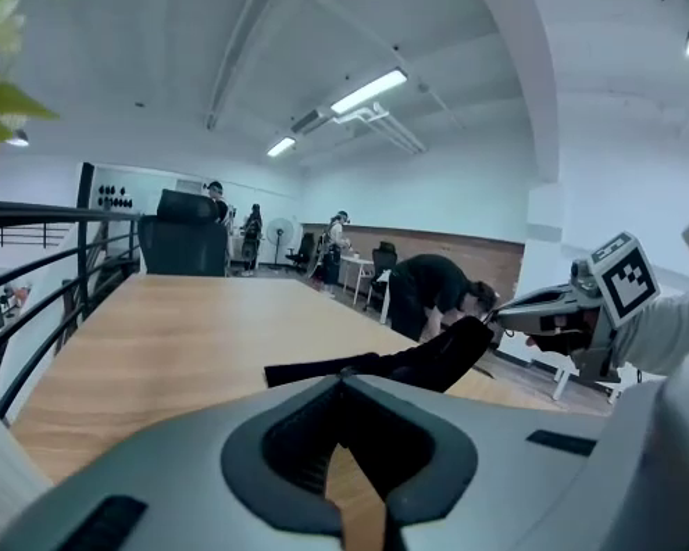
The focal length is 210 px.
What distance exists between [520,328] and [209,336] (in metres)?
0.541

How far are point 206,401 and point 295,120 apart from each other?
4.874 meters

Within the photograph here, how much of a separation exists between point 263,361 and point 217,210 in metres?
1.059

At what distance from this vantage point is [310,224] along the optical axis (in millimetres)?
5577

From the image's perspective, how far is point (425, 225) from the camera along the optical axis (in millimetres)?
3157

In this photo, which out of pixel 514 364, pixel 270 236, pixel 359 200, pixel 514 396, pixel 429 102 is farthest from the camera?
pixel 270 236

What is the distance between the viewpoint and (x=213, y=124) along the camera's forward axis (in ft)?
12.027

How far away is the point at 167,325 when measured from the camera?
390 mm

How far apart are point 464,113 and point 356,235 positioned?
289.1 cm

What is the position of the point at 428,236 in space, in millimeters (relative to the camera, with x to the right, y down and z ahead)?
(1321, -609, 3156)

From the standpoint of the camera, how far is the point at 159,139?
3274 mm

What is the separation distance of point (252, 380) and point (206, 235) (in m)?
1.015

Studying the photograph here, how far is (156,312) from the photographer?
427 millimetres

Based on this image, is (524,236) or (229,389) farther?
(524,236)

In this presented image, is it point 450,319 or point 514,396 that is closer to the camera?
point 514,396

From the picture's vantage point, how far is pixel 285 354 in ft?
1.330

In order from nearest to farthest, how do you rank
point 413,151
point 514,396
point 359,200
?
point 514,396, point 413,151, point 359,200

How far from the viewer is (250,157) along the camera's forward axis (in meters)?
4.756

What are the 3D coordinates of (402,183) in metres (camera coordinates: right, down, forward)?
(1.016, -1.604, 3.446)

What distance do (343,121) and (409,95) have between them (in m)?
1.003

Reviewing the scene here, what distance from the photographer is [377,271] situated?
3.299 m

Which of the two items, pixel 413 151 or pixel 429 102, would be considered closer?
pixel 429 102

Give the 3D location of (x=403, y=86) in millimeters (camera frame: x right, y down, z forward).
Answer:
(816, -2536, 2204)
